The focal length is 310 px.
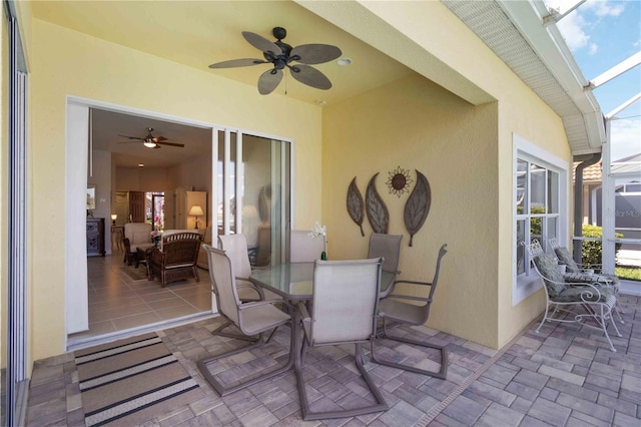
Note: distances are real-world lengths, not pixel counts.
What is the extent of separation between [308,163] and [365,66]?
166 centimetres

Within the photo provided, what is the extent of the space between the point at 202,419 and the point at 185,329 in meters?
1.58

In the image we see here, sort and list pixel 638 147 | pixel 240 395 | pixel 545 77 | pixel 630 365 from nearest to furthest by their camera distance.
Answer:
pixel 240 395 → pixel 630 365 → pixel 545 77 → pixel 638 147

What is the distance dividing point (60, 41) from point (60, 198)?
1.37 meters

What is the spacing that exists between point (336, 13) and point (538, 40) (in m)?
1.99

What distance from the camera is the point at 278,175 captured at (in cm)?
438

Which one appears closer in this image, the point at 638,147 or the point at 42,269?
the point at 42,269

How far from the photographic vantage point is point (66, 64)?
2.71 metres

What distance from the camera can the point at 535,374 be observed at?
243cm

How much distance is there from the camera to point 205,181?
7.75m

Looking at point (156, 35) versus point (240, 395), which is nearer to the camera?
point (240, 395)

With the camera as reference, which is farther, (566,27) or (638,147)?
(638,147)

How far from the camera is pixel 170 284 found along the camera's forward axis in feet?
17.1

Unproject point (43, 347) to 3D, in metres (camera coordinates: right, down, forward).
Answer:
(-2.37, 1.14, 2.62)

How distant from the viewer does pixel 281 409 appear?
199 centimetres

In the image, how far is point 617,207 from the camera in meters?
4.94

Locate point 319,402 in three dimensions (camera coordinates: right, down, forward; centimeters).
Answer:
(0, 127, 206)

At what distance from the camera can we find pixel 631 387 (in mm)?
2264

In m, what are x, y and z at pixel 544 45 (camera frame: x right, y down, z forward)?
(1.95, -1.46, 2.67)

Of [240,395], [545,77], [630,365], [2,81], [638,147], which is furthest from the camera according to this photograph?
[638,147]

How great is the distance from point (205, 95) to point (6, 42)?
207 cm

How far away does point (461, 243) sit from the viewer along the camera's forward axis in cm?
315

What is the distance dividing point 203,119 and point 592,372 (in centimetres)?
437
